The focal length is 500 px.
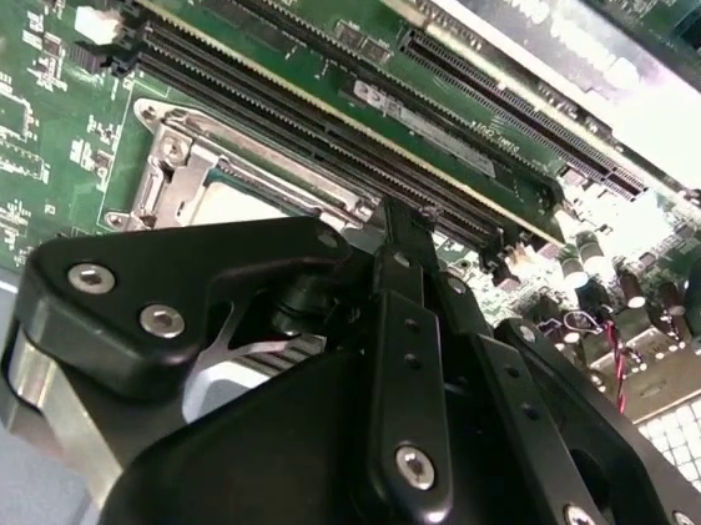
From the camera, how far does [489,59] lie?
0.234 ft

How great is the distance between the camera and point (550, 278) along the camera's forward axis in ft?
0.630

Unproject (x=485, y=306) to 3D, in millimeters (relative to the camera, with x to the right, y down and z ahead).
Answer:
(57, 18, 205)

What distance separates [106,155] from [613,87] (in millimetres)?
166

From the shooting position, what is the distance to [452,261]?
0.191 m

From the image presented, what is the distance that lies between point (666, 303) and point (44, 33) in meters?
0.232

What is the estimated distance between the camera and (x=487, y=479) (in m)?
0.075

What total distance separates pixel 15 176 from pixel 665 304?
0.253 meters

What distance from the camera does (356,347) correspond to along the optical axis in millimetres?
94

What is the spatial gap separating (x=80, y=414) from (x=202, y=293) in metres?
0.024

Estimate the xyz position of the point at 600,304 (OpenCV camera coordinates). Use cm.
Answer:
(9.4, 1.6, 18.2)

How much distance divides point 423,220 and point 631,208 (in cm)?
7.7

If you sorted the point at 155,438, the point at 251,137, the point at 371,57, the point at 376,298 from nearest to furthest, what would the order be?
1. the point at 155,438
2. the point at 376,298
3. the point at 371,57
4. the point at 251,137

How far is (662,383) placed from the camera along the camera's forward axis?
7.30 inches

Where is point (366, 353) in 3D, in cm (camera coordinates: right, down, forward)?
(0.3, 1.6, 8.6)

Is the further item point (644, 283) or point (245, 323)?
point (644, 283)

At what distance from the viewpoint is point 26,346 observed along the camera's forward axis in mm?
71

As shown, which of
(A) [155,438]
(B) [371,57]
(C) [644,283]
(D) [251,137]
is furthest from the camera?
(C) [644,283]

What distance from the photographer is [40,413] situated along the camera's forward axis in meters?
0.077

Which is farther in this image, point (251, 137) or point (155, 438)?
point (251, 137)

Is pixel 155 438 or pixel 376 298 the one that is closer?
pixel 155 438

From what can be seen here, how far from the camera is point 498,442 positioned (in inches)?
3.08
